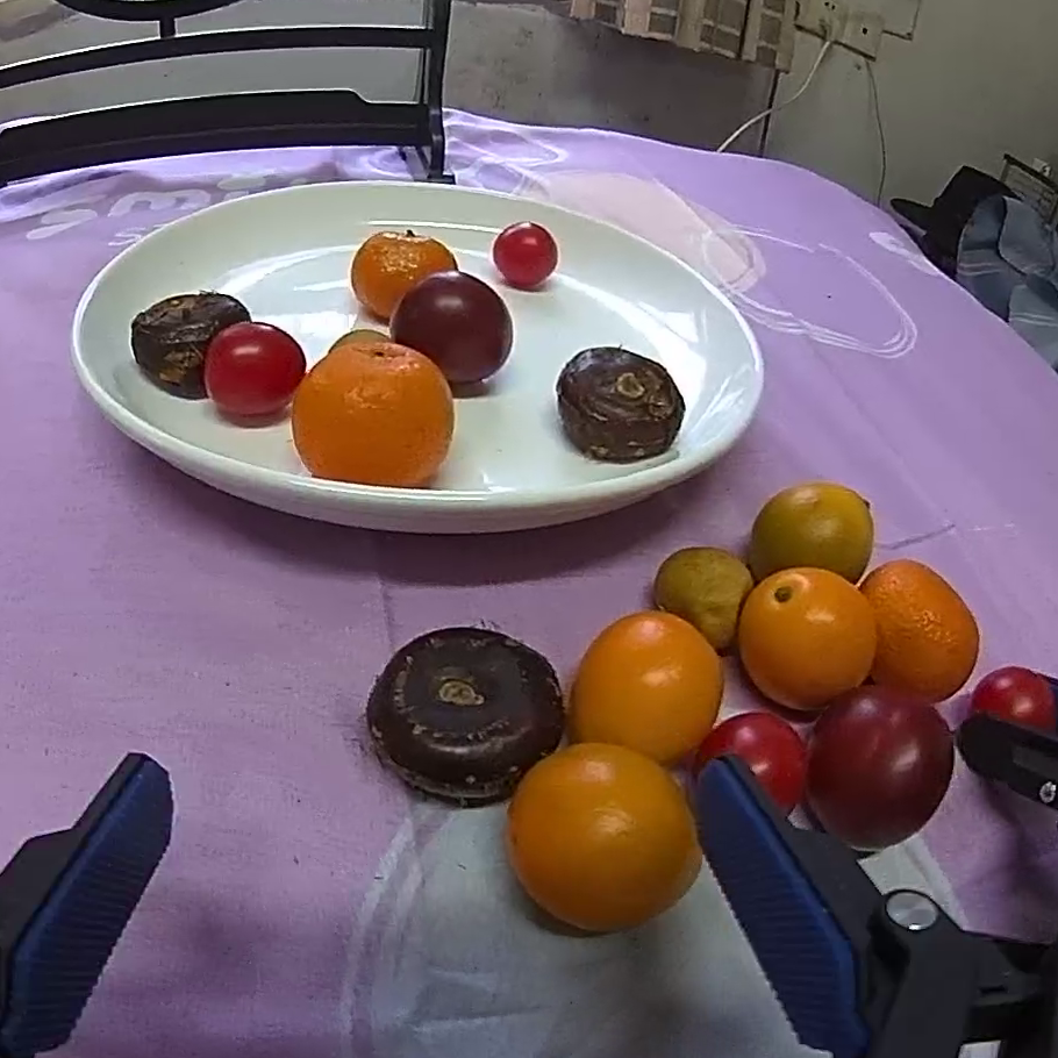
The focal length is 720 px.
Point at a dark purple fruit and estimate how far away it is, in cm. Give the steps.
Location: (451, 319)
Endpoints: (410, 289), (506, 360)
Size in pixels = sqrt((506 - 410)^2 + (360 - 289)^2) = 119 px
True size ≈ 4.0 cm
Depth = focal length * true size / size in pixels = 720 * 4.0 / 119 = 24.2 cm
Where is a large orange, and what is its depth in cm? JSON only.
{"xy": [600, 827], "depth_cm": 12.0}
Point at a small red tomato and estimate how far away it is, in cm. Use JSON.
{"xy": [251, 365], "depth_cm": 20.8}
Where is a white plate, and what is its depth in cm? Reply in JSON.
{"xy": [277, 250], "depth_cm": 30.7}
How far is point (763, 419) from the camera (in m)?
0.27
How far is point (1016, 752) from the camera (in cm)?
14.2
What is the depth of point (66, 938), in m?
0.07
